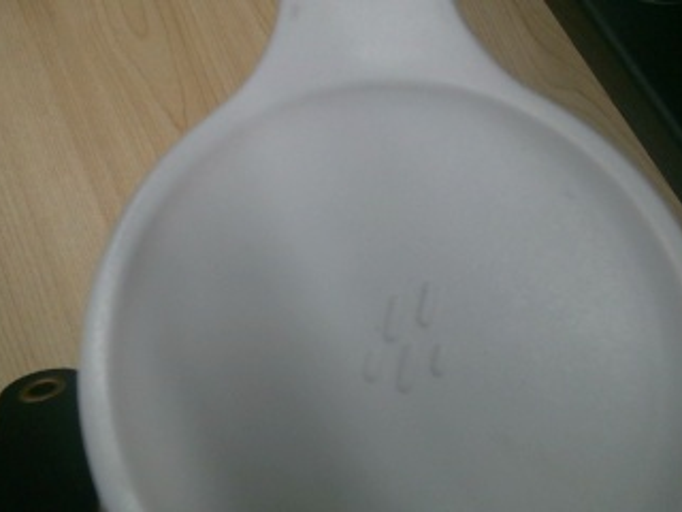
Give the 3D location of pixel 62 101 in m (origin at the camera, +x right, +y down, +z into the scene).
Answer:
(-0.137, -0.076, 0.217)

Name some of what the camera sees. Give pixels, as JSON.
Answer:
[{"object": "smooth scoop", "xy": [408, 321]}]

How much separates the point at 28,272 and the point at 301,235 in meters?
0.186

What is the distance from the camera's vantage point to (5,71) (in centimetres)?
21.7

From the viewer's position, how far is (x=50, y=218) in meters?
0.203

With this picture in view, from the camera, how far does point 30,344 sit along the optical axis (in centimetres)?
18.9

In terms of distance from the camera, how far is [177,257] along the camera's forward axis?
2.52 inches

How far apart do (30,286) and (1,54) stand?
122mm

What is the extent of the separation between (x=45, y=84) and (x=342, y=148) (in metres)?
0.219

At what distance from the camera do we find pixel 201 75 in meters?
0.227

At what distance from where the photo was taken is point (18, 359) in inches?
7.35

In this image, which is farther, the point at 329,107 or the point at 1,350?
the point at 1,350

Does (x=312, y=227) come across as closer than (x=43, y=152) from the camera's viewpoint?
Yes

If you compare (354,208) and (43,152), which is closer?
(354,208)

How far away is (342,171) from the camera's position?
7.0 cm

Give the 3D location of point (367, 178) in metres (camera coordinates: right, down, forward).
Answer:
(0.004, -0.012, 0.070)

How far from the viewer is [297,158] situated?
2.73 inches
